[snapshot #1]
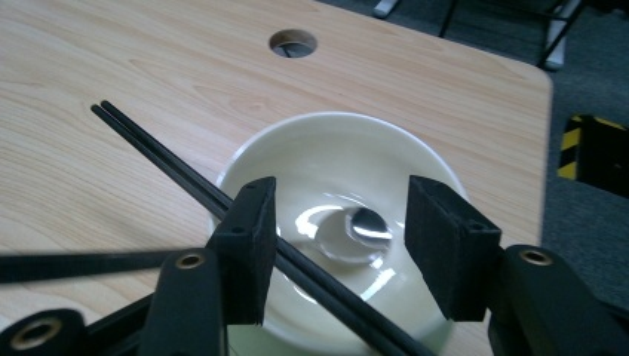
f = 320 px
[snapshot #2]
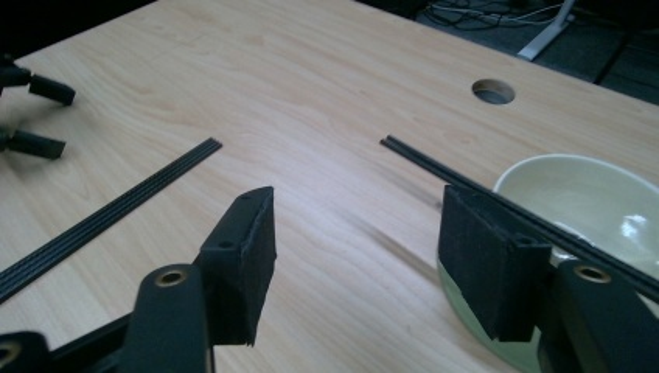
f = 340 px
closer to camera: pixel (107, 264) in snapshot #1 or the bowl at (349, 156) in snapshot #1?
pixel (107, 264) in snapshot #1

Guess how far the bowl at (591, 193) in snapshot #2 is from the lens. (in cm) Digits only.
24.8

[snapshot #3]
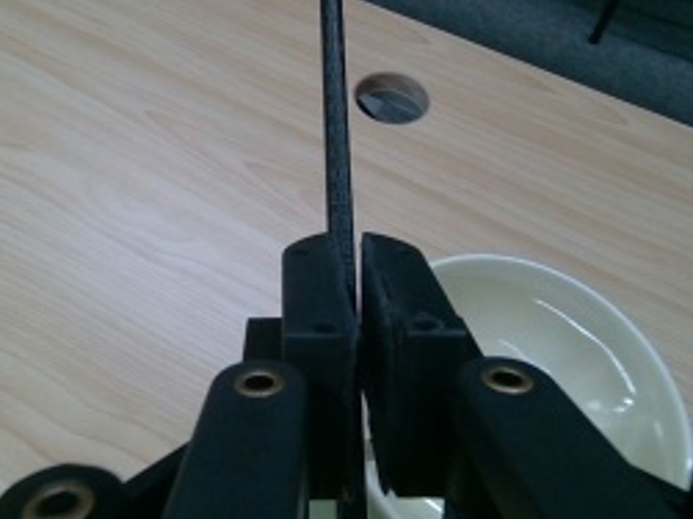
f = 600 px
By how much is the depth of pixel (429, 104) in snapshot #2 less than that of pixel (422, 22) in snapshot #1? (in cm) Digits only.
105.5

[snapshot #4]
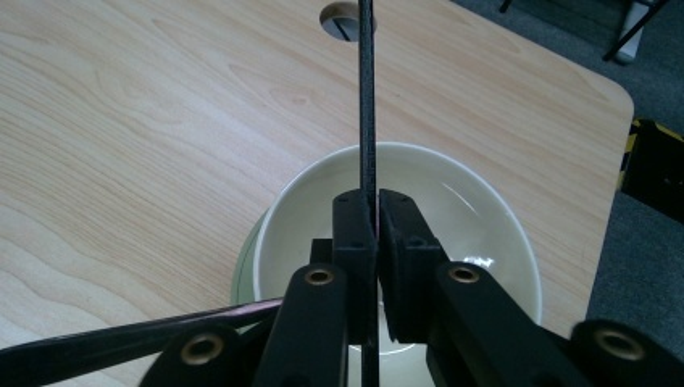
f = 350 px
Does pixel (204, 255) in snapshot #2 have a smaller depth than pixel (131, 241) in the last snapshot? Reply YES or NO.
YES.

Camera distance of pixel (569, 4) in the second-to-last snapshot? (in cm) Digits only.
154.7

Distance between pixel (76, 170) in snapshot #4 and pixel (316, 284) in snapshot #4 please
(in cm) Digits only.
22.4

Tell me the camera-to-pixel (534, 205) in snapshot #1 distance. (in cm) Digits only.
23.5

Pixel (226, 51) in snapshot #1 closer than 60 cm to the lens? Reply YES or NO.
YES.

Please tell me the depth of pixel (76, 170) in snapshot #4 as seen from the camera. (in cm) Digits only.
21.8

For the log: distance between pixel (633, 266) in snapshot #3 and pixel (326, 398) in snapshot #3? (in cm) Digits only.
30.9

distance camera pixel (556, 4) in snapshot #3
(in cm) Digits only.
154.2

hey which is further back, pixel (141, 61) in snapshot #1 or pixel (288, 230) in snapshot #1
pixel (141, 61) in snapshot #1

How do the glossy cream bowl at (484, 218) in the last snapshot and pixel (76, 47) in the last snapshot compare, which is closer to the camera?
glossy cream bowl at (484, 218) in the last snapshot

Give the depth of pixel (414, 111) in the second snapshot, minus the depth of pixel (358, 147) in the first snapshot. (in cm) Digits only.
19.3

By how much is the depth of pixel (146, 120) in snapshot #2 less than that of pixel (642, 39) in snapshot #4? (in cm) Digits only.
95.6

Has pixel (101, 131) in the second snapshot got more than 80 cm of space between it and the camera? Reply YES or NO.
NO.

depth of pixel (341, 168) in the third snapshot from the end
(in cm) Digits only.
33.5

